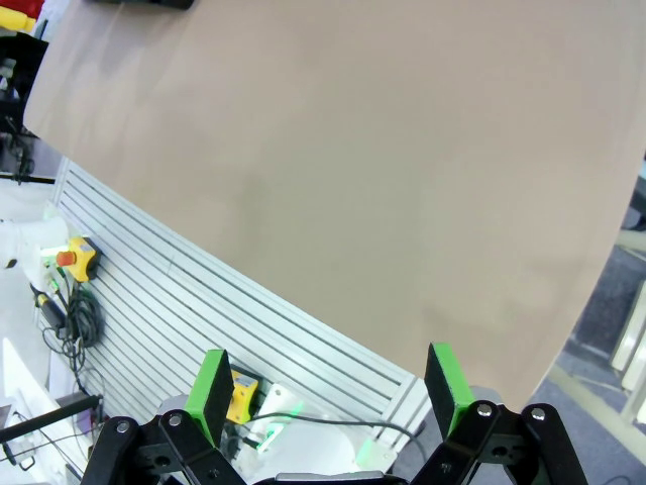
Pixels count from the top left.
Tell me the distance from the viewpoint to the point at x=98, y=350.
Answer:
78.2 cm.
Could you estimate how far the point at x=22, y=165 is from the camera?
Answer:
211.4 cm.
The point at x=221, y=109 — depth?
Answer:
46.4 cm.
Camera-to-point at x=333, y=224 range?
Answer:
42.0 cm.
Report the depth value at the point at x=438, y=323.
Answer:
38.5 cm.
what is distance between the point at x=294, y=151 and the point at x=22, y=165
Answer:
290.5 cm.
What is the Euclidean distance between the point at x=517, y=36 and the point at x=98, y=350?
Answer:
103.7 cm.
